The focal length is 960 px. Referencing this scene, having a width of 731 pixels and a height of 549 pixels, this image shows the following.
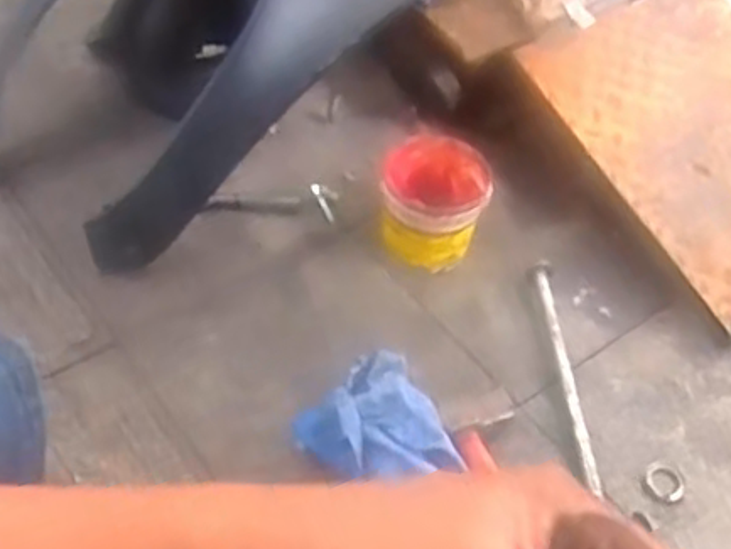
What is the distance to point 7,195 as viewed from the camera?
1121 millimetres

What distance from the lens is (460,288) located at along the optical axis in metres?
1.09

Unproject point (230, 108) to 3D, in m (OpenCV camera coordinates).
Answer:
(-0.145, -0.178, 1.025)

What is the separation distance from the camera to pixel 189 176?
1.01 metres

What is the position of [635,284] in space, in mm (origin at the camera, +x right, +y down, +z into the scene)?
(318, 12, 1125)

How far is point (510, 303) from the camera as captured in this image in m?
1.09

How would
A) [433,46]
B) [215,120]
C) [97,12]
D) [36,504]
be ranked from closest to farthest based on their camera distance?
[36,504]
[215,120]
[433,46]
[97,12]

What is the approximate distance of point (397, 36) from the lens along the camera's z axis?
46.08 inches

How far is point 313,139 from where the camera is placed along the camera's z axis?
1223mm

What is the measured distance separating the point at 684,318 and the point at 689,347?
41 millimetres

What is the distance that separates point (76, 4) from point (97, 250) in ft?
1.37

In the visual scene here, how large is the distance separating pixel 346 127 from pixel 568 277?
1.126 feet

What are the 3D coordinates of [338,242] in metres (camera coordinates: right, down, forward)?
(-0.031, -0.037, 1.107)

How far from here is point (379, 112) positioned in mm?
1279

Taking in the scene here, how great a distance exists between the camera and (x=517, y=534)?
272 millimetres

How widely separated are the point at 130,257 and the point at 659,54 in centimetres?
69.2

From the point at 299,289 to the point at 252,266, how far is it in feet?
0.23

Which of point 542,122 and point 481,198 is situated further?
point 542,122

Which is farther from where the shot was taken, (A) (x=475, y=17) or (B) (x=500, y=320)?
(A) (x=475, y=17)

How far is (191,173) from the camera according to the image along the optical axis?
100.9cm

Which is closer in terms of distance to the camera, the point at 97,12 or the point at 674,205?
the point at 674,205

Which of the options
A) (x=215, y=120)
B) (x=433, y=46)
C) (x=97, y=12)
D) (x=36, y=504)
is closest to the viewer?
(x=36, y=504)

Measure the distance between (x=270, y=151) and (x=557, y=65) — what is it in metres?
0.37
